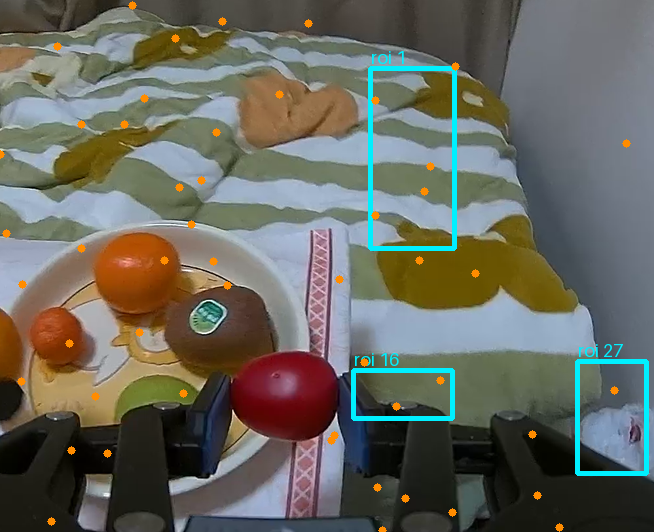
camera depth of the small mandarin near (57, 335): 264 millimeters
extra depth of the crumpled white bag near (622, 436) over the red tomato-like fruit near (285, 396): 427 millimeters
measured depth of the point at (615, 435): 562 millimeters
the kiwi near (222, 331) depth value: 267 millimeters
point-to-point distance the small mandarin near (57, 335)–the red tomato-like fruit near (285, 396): 201 millimeters
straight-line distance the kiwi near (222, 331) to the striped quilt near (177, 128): 575 millimeters
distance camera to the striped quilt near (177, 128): 746 millimeters
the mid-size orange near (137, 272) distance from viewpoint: 292 millimeters
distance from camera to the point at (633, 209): 657 millimeters
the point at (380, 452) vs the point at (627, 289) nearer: the point at (380, 452)
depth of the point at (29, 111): 789 millimeters
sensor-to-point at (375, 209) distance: 689 millimeters
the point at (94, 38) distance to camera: 1029 millimeters
